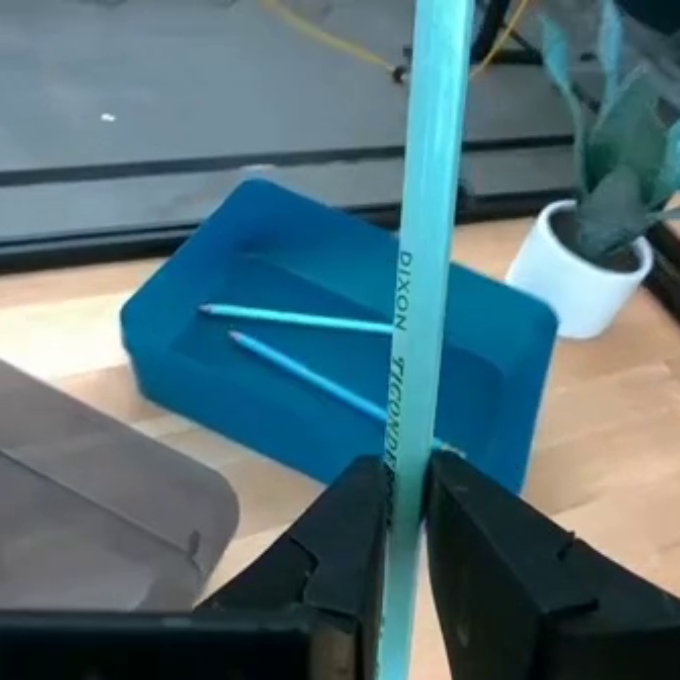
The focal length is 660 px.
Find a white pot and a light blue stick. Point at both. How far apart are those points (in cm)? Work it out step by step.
White pot: at (585, 290), depth ≈ 52.2 cm
Light blue stick: at (440, 39), depth ≈ 8.4 cm
Difference across the image ≈ 19.3 cm
Depth difference = 52.2 - 8.4 = 43.8 cm
Distance = √(difference across the image² + depth difference²) = √(19.3² + 43.8²) = 47.9 cm
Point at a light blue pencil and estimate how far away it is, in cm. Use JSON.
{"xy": [221, 310], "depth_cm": 48.1}
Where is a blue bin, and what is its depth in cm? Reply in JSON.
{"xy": [284, 253], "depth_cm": 53.2}
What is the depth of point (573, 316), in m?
0.55
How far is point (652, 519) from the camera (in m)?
0.46
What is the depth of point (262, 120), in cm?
239.7
